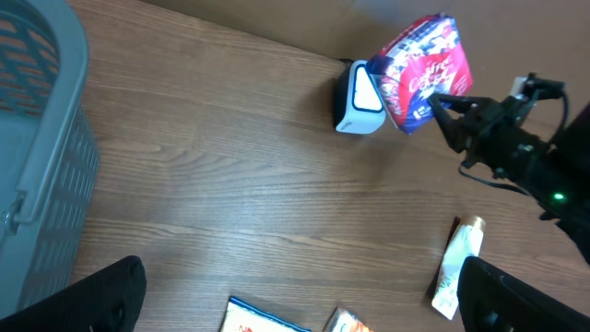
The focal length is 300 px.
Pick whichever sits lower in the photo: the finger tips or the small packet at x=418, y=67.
The finger tips.

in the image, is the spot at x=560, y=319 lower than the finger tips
Yes.

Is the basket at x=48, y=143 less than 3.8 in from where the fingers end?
No.

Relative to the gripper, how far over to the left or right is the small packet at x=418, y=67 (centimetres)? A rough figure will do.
Right: 17 cm.

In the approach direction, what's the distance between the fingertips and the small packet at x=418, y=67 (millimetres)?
374 mm.

